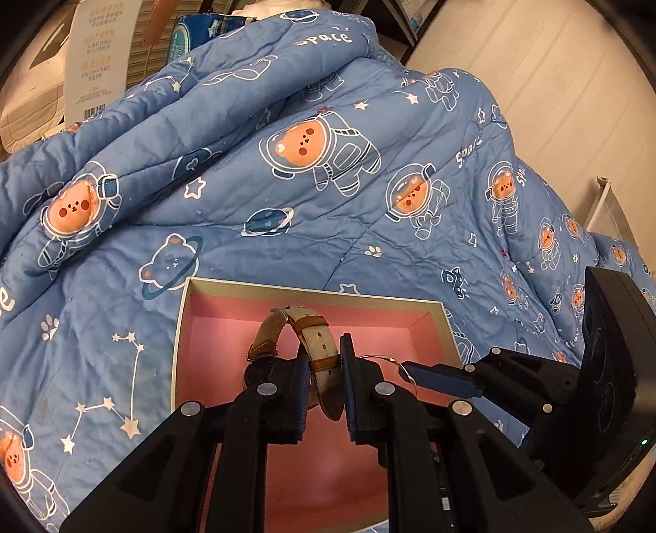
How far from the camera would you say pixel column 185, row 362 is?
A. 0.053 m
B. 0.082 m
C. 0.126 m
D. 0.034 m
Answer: C
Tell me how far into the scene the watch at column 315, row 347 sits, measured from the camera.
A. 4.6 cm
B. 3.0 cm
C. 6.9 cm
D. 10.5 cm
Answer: D
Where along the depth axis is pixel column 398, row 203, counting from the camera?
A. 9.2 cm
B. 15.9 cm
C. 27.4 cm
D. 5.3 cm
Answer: C
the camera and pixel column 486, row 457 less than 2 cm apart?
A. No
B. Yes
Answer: A
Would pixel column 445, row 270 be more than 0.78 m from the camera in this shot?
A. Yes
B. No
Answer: B
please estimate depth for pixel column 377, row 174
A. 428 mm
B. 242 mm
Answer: B
